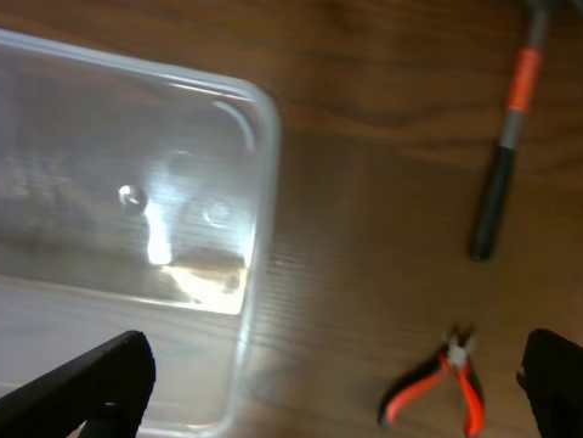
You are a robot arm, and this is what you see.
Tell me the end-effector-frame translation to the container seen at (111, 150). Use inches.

5.7 in to the left, 0.2 in up, 7.0 in forward

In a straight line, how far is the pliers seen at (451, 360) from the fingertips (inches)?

9.6 in

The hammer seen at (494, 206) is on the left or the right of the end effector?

right

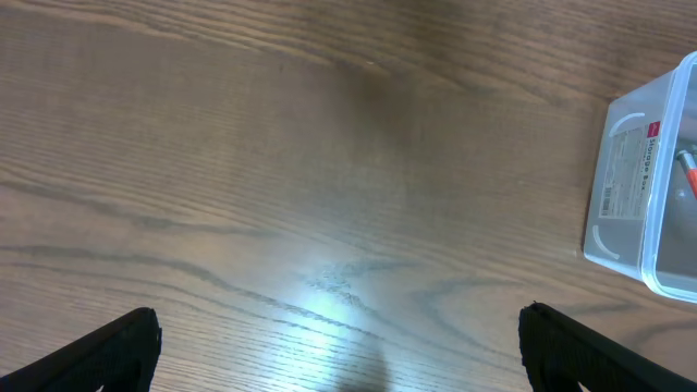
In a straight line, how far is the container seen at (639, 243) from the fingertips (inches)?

10.3 in

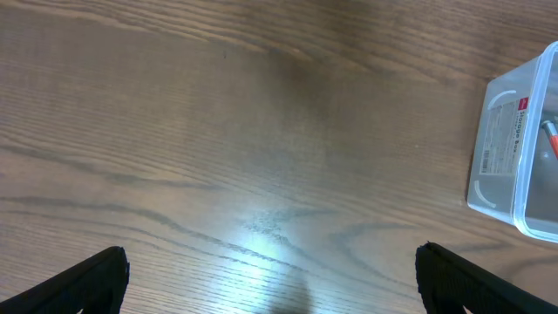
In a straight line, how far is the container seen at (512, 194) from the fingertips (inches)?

10.3 in

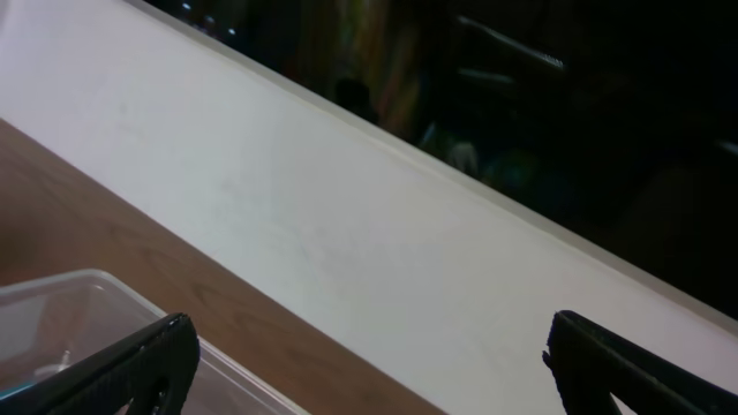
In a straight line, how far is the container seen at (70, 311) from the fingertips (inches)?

16.3 in

